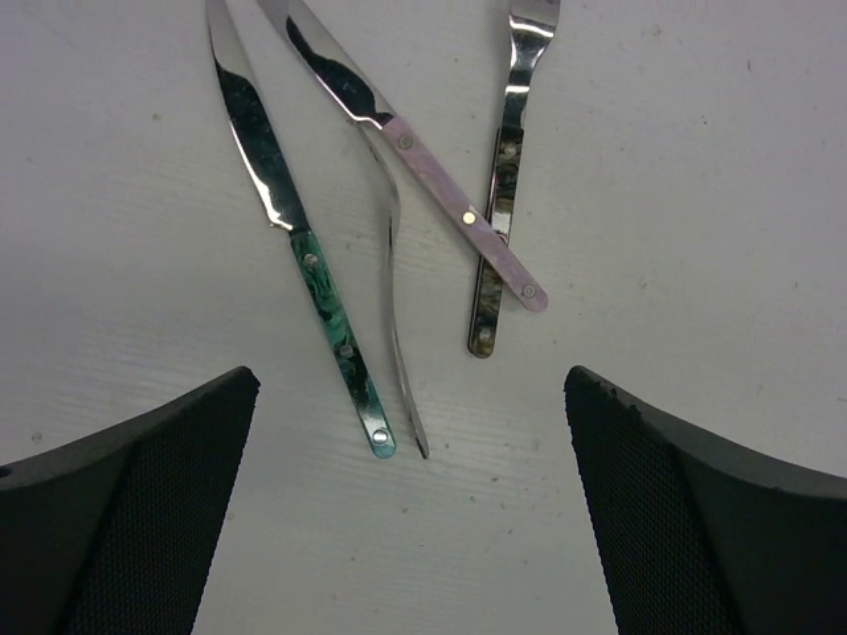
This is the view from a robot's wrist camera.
If a vertical crop line were drawn between the dark patterned handle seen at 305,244 and the pink-handled knife seen at 495,250, which side, left or right, should you keep to retain the dark patterned handle?
=> Left.
If the camera image were flipped horizontally, on which side of the pink-handled knife seen at 495,250 would the teal-handled knife seen at 254,135 appear, left or right?
=> Right.
Suppose a robot must pull the teal-handled knife seen at 254,135, not push it, so it lines up with the image centre. Which side of the teal-handled knife seen at 254,135 should the gripper hold, left or right?
=> Right.
Sliding a ruler held flat across the picture from its top edge downward, which of the teal-handled knife seen at 254,135 or the dark patterned handle does the ruler reach first?
=> The teal-handled knife.
